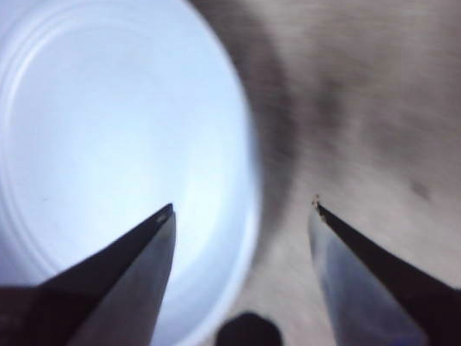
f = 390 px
* **the plate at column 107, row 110 horizontal side vs hand:** Left
* **the plate forward distance from tips along the gripper's axis:** 0.095 m
* **Cam-frame fingertip up/down to face the plate:** Up
